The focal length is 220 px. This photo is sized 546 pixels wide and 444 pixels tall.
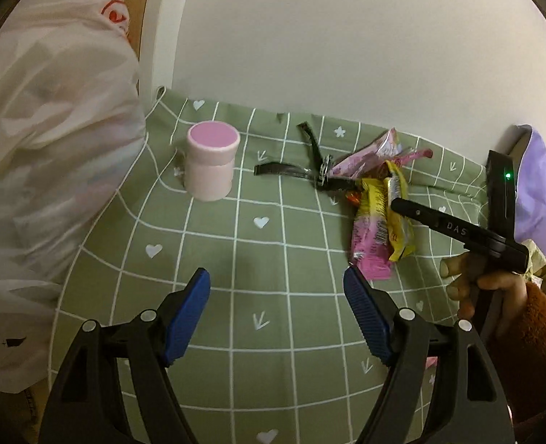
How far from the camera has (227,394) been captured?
0.12 m

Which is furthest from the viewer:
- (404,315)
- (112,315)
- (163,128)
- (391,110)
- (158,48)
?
(391,110)

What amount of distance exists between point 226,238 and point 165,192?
8.0 centimetres

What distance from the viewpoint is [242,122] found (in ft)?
0.82

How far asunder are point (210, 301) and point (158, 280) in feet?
0.15

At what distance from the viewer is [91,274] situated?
4.71 inches

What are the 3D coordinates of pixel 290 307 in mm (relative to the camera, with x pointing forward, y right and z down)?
(177, 15, 72)

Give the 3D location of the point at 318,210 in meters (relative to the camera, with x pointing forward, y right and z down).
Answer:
(0.255, 0.053, -0.013)

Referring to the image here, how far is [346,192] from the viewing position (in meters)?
0.27

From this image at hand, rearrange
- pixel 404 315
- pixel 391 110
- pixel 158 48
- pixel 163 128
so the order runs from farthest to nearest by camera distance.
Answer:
pixel 391 110 > pixel 163 128 > pixel 158 48 > pixel 404 315

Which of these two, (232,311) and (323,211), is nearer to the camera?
(232,311)

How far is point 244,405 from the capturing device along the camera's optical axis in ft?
0.39

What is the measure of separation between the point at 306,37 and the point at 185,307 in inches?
10.41

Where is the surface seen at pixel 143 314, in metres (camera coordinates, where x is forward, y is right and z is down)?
(0.070, -0.050, 0.036)

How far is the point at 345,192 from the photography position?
0.950 ft

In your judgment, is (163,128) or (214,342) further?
(163,128)

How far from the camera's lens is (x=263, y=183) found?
0.841ft

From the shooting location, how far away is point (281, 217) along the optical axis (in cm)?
23.3

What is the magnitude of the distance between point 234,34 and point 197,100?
96 millimetres

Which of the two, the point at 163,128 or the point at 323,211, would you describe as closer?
the point at 163,128

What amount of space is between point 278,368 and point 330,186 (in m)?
0.20

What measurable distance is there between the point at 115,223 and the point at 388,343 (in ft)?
0.62

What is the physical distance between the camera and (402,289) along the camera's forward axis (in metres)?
0.22
